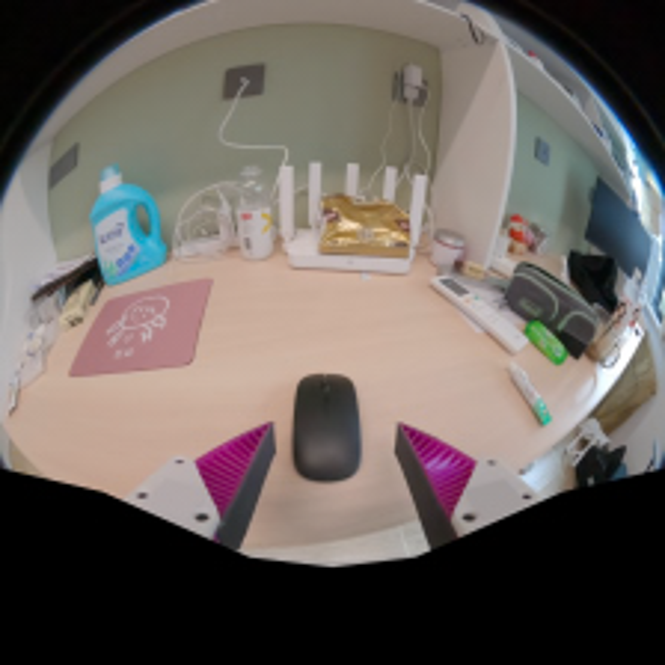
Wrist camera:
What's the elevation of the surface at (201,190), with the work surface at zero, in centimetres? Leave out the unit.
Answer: 13.8
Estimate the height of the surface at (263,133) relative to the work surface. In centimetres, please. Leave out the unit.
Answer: 25.5
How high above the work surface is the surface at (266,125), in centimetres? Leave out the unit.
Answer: 27.5
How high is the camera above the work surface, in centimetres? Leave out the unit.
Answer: 22.1
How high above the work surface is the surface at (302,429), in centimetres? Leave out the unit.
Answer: 2.2
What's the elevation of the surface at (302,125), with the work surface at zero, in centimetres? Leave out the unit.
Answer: 26.9
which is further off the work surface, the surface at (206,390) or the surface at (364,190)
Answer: surface at (364,190)
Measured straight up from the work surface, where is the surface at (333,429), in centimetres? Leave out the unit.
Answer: 2.4
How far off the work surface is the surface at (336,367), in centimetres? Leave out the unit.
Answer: 0.0
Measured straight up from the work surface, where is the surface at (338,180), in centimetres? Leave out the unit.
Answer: 13.4
